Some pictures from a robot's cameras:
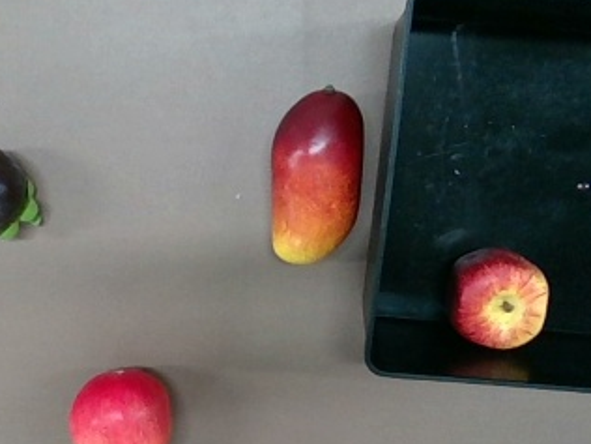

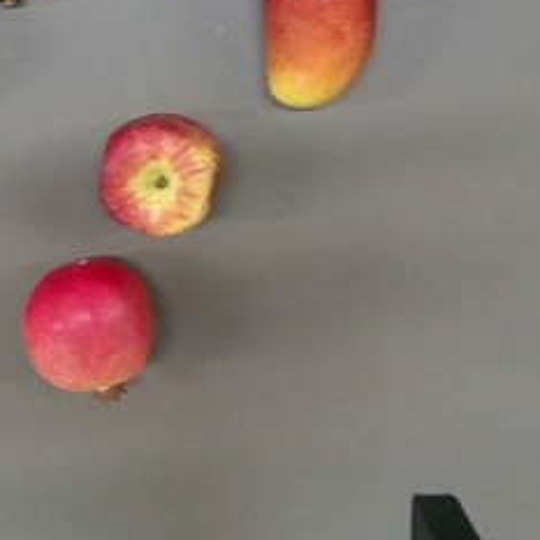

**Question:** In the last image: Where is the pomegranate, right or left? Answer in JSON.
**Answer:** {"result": "left"}

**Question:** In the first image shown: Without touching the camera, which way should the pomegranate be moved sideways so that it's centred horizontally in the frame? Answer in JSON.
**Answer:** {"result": "right"}

